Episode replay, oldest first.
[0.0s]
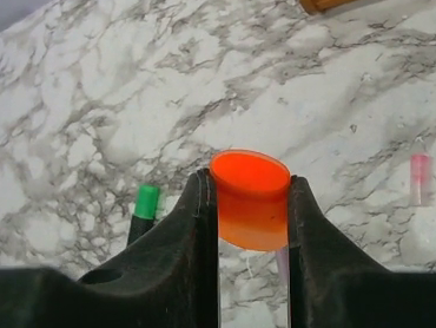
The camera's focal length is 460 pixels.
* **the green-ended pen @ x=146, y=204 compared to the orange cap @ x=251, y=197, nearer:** orange cap
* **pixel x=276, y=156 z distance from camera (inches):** 17.0
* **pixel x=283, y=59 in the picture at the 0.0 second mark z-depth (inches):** 17.4
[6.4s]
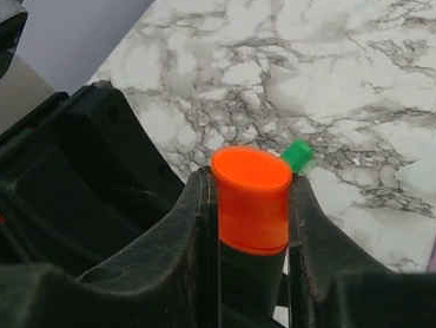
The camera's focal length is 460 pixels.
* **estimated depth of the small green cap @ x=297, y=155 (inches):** 17.9
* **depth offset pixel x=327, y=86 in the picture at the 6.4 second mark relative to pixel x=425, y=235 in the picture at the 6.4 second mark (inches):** 5.0
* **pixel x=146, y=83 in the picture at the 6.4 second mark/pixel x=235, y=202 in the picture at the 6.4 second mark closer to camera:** pixel x=235, y=202 in the picture at the 6.4 second mark
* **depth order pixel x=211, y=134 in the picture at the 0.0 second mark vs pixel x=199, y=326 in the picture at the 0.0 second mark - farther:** pixel x=211, y=134 in the picture at the 0.0 second mark
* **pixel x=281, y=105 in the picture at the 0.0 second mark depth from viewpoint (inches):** 17.2
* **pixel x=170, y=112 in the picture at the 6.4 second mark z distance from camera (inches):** 23.8
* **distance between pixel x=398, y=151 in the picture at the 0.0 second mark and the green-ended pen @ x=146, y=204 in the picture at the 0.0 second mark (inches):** 10.8
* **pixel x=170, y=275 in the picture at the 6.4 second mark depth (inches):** 3.0
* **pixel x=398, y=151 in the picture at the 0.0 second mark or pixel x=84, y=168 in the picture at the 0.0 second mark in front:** pixel x=398, y=151 in the picture at the 0.0 second mark
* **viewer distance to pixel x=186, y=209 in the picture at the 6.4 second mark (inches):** 4.5
